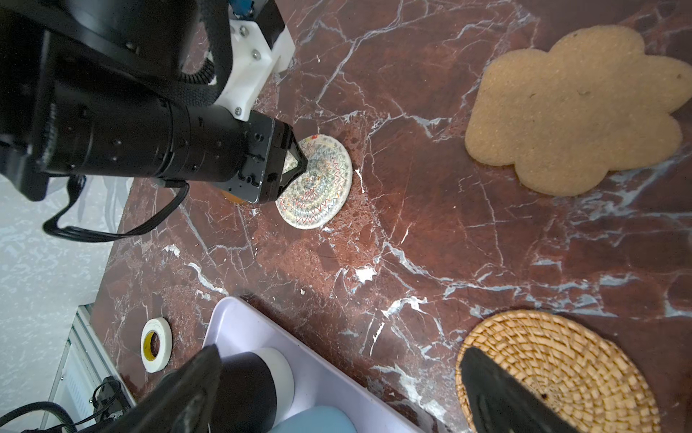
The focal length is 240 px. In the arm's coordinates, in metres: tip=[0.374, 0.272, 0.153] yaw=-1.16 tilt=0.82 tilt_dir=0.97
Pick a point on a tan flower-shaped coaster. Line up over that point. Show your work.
Tan flower-shaped coaster: at (570, 116)
Spot straight below the gripper: (413, 309)
Gap right in the picture ≈ 0.124 m
Gap up in the picture ≈ 0.134 m
Picture right, in the arm's axes = (cos(yaw), sin(yaw)) = (cos(-1.16), sin(-1.16)) = (0.399, -0.917)
Picture up, in the arm's axes = (-sin(yaw), cos(yaw)) = (0.917, 0.399)
Move = gap right * picture right + gap up * picture up = 0.124 * (0.399, -0.917) + 0.134 * (0.917, 0.399) = (0.172, -0.060) m
Goal = tip + move = (0.374, 0.272) + (0.172, -0.060) = (0.546, 0.212) m
Length of the move = sqrt(0.172^2 + (-0.060)^2) = 0.182 m
Lined up before moving (within 0.02 m)? 0.182 >= 0.02, so no
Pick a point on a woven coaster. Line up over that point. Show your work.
Woven coaster: at (313, 197)
Spot straight below the gripper: (413, 309)
Gap right in the picture ≈ -0.100 m
Gap up in the picture ≈ 0.108 m
Picture right, in the arm's axes = (cos(yaw), sin(yaw)) = (cos(-1.16), sin(-1.16)) = (0.399, -0.917)
Picture up, in the arm's axes = (-sin(yaw), cos(yaw)) = (0.917, 0.399)
Move = gap right * picture right + gap up * picture up = -0.100 * (0.399, -0.917) + 0.108 * (0.917, 0.399) = (0.059, 0.135) m
Goal = tip + move = (0.374, 0.272) + (0.059, 0.135) = (0.433, 0.407) m
Length of the move = sqrt(0.059^2 + 0.135^2) = 0.147 m
Lined up before moving (within 0.02 m)? 0.147 >= 0.02, so no
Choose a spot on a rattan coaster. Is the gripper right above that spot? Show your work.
Rattan coaster: at (573, 367)
Spot straight below the gripper: (413, 309)
Gap right in the picture ≈ 0.102 m
Gap up in the picture ≈ -0.028 m
Picture right, in the arm's axes = (cos(yaw), sin(yaw)) = (cos(-1.16), sin(-1.16)) = (0.399, -0.917)
Picture up, in the arm's axes = (-sin(yaw), cos(yaw)) = (0.917, 0.399)
Move = gap right * picture right + gap up * picture up = 0.102 * (0.399, -0.917) + (-0.028) * (0.917, 0.399) = (0.015, -0.105) m
Goal = tip + move = (0.374, 0.272) + (0.015, -0.105) = (0.389, 0.167) m
Length of the move = sqrt(0.015^2 + (-0.105)^2) = 0.106 m
Lined up (within 0.02 m)? 0.106 >= 0.02, so no
